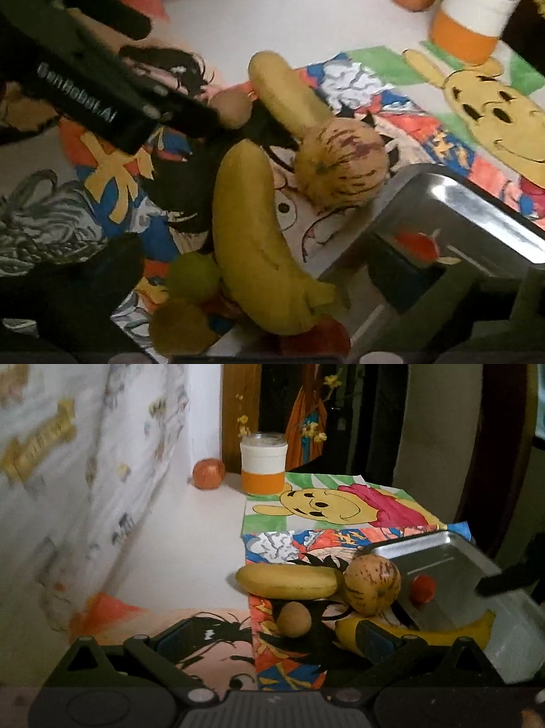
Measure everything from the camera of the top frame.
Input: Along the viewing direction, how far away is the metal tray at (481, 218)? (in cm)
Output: 26.3 centimetres
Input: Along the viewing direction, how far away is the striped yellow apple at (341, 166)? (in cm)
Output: 22.8 centimetres
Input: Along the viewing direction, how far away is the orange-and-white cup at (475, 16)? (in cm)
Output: 40.9 centimetres
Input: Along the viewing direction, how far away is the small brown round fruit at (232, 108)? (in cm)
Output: 27.7 centimetres
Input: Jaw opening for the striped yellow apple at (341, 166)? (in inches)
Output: 2.2 inches
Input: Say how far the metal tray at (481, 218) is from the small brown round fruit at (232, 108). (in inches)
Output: 7.4 inches
